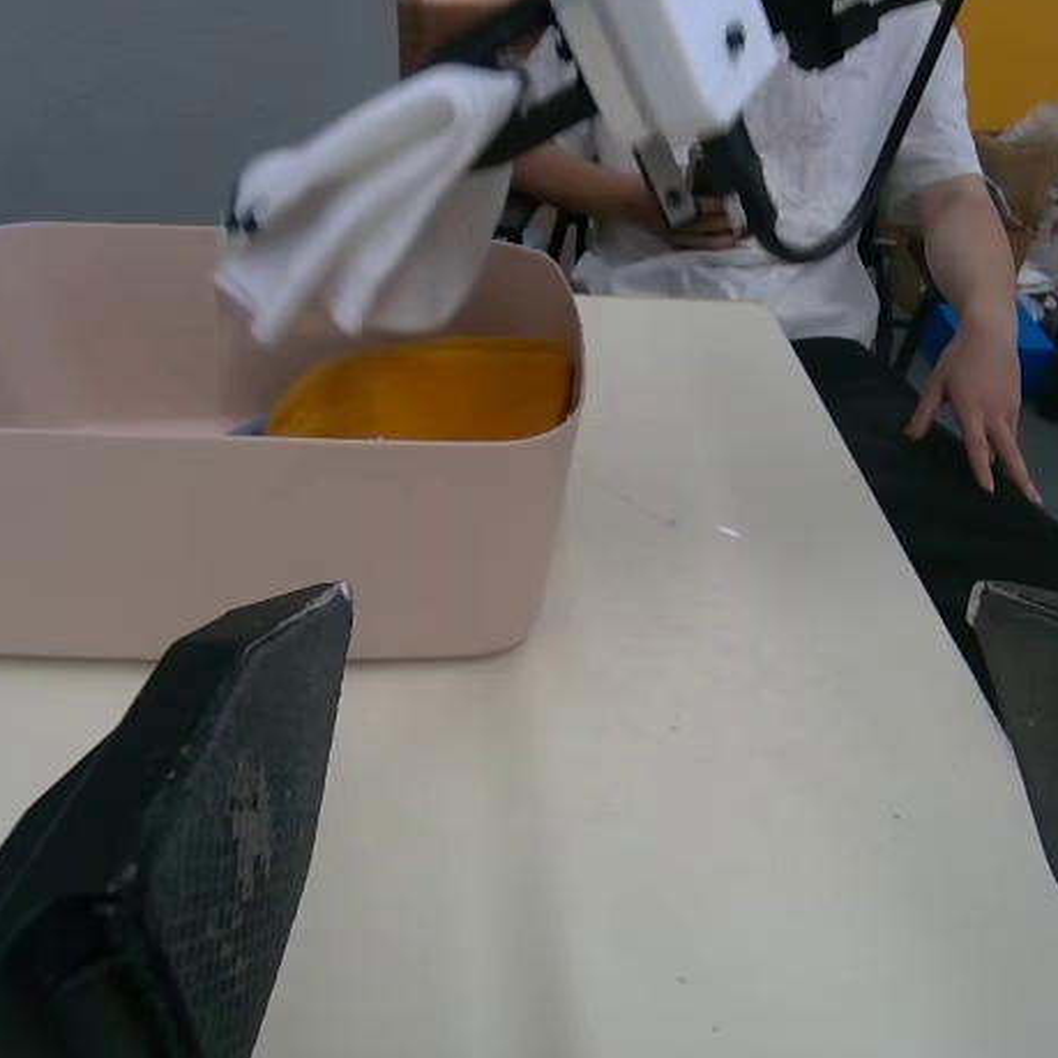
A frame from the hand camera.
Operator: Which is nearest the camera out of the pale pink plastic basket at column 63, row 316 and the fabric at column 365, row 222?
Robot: Comparing the pale pink plastic basket at column 63, row 316 and the fabric at column 365, row 222, the smaller distance from the camera belongs to the fabric.
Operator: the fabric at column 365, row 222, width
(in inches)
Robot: A gripper closing on the fabric at column 365, row 222 needs an opening of about 3.1 in.
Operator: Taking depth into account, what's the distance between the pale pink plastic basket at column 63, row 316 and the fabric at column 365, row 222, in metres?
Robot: The real-world distance between the pale pink plastic basket at column 63, row 316 and the fabric at column 365, row 222 is approximately 0.209 m.
